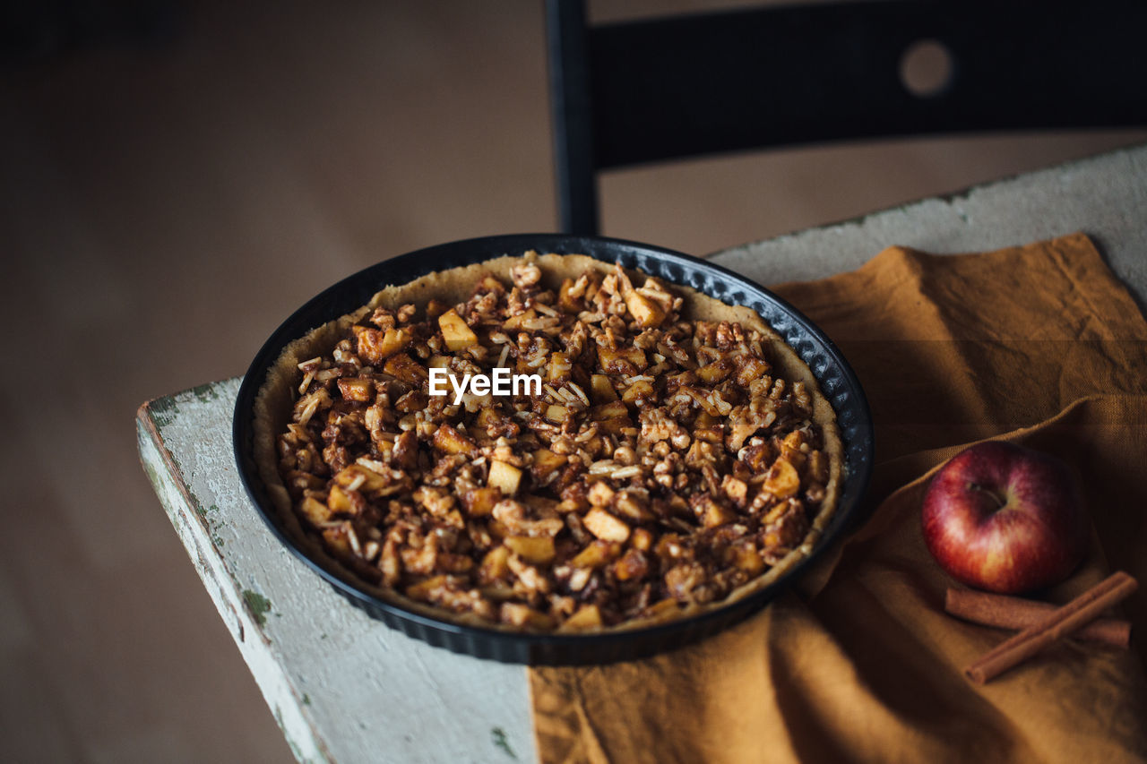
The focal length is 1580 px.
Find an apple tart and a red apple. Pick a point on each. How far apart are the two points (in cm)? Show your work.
Apple tart: pixel (554, 459), depth ≈ 67.2 cm
Red apple: pixel (1004, 519), depth ≈ 64.7 cm
Offset across the image ≈ 18.7 cm
Depth offset = 67.2 − 64.7 = 2.5 cm
Straight-line distance = √(offset across the image² + depth offset²) = √(18.7² + 2.5²) = 18.9 cm
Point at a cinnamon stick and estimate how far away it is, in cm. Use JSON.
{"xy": [1029, 616], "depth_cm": 64.4}
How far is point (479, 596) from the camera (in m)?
0.61
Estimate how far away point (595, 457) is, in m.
0.68
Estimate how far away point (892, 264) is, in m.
0.83
